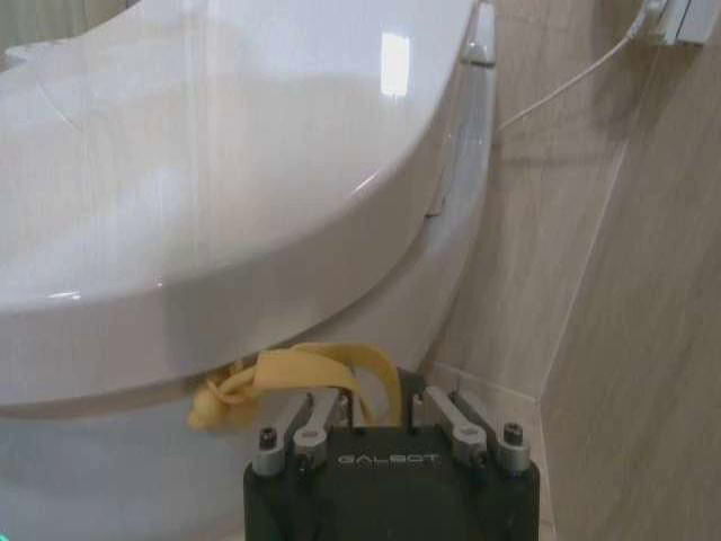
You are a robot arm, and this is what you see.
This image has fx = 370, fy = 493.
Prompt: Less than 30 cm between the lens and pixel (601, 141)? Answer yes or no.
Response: no

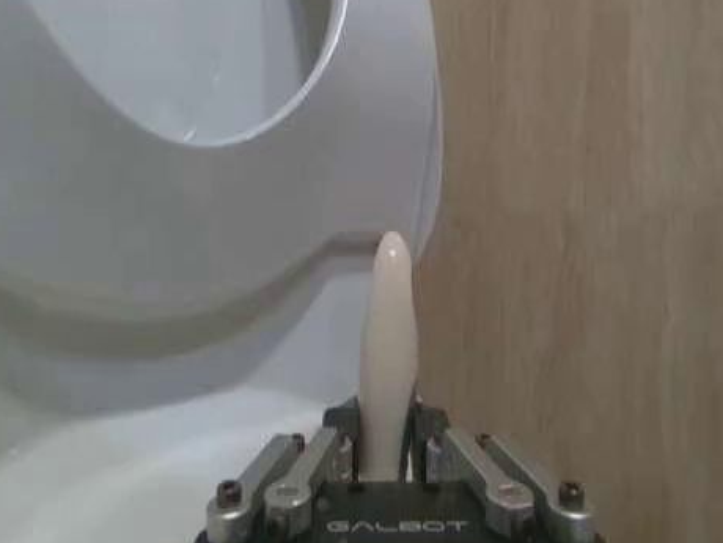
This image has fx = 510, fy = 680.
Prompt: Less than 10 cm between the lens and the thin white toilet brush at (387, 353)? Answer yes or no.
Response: no

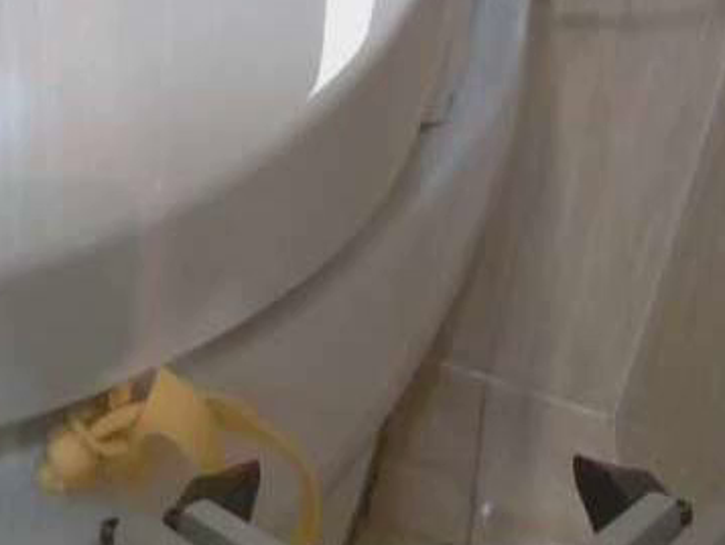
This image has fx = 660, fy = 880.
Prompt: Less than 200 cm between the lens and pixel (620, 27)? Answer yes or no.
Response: yes

